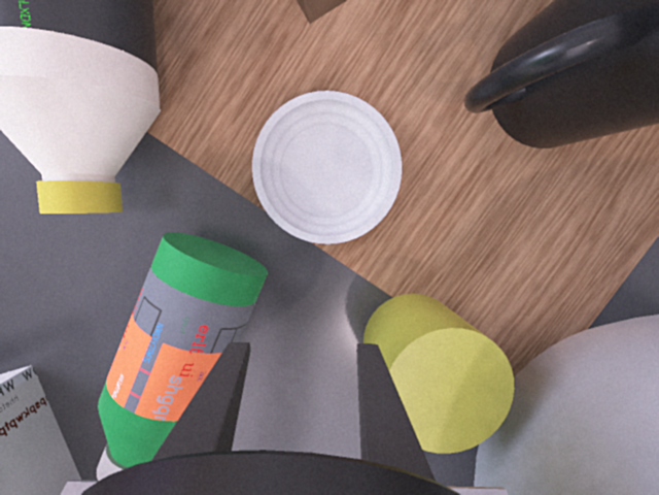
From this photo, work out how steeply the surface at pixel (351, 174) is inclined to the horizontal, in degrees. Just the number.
0
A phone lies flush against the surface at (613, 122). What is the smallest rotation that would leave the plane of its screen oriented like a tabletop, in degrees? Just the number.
90
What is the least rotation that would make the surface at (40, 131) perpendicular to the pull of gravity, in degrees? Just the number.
34
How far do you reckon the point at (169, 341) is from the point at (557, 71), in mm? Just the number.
173
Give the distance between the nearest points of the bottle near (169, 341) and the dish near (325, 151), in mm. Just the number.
22
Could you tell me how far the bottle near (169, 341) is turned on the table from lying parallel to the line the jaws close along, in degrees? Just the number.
67
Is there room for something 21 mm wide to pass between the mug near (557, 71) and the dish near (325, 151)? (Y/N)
Y
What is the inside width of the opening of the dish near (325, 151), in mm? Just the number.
69
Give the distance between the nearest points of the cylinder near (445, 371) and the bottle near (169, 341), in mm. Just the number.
63
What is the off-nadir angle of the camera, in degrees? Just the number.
8
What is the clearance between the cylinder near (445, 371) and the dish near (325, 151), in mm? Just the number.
43
